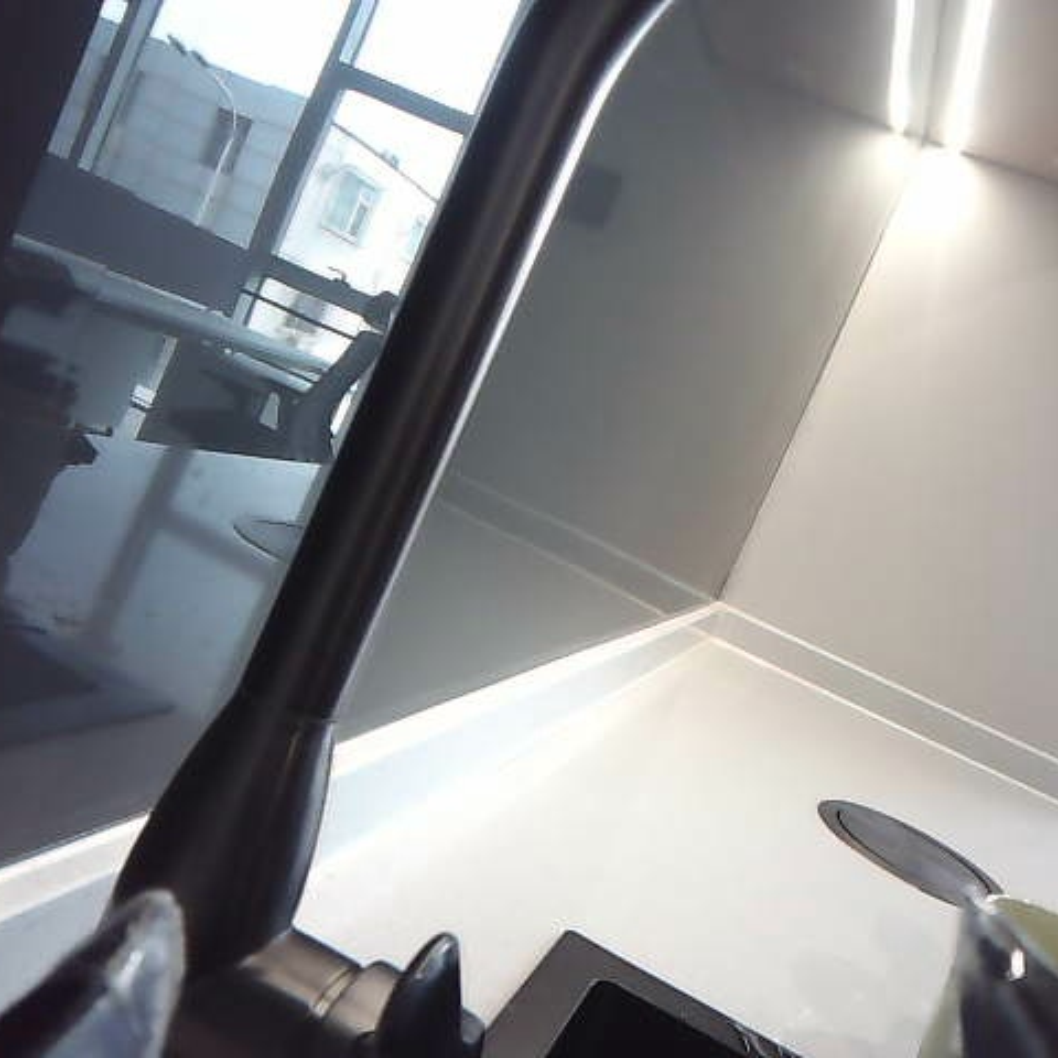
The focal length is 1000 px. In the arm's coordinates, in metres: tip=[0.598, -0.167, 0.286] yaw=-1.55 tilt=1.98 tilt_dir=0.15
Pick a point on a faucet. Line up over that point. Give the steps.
Faucet: at (411, 422)
Going straight down, the gripper lands: below the image
Offset right in the image ~ -0.058 m
Offset up in the image ~ 0.127 m
Image right, in the arm's axes = (cos(yaw), sin(yaw)) = (cos(-1.55), sin(-1.55)) = (0.021, -1.000)
Image up, in the arm's axes = (-sin(yaw), cos(yaw)) = (1.000, 0.021)
Move = offset right * image right + offset up * image up = -0.058 * (0.021, -1.000) + 0.127 * (1.000, 0.021) = (0.126, 0.061) m
Target = tip + move = (0.598, -0.167) + (0.126, 0.061) = (0.724, -0.106) m
Distance to move = sqrt(0.126**2 + 0.061**2) = 0.140 m
Lined up before the move (within 0.02 m)? 0.140 >= 0.02, so no
